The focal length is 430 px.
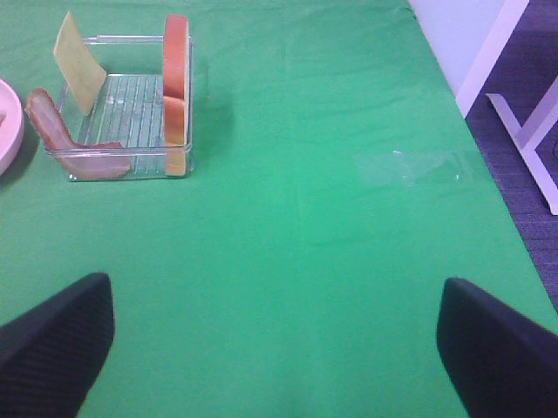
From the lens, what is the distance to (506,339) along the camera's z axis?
0.092m

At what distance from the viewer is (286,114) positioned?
519 mm

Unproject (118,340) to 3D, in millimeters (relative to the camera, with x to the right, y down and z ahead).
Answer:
(-125, 114, 342)

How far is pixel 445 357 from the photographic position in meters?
0.117

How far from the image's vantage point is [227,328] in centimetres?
35.1

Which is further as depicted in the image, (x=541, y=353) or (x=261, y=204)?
(x=261, y=204)

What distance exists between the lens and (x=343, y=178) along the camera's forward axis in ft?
1.508

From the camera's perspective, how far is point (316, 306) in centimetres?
36.7

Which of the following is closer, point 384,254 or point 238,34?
point 384,254

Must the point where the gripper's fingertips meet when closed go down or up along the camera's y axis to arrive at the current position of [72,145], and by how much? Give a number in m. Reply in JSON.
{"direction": "up", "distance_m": 0.076}

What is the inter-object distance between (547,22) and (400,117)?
2.070m

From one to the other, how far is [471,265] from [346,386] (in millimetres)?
164

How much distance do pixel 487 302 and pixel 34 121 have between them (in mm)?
399

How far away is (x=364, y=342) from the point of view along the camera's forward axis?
34.9 cm

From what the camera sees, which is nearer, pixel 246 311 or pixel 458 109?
pixel 246 311

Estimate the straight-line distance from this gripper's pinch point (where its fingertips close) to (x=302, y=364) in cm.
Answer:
23.9

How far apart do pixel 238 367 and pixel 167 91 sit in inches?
9.10

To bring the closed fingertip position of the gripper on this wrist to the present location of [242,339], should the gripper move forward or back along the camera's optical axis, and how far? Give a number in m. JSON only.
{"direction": "forward", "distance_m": 0.226}

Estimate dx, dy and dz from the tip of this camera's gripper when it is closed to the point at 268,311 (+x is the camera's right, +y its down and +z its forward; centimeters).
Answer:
(-0.9, 6.7, 24.2)

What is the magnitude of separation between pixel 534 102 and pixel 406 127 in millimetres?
1491

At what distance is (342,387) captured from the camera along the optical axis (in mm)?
327

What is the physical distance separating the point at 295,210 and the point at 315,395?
0.170 metres

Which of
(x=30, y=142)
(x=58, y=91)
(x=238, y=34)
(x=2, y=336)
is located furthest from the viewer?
(x=238, y=34)

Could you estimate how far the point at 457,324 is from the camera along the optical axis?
0.111 meters

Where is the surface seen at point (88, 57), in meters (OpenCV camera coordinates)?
(-0.215, -0.154, 0.497)

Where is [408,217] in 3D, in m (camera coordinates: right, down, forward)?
(0.127, 0.024, 0.431)

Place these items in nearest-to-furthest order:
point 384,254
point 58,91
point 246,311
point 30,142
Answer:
point 246,311 → point 384,254 → point 30,142 → point 58,91
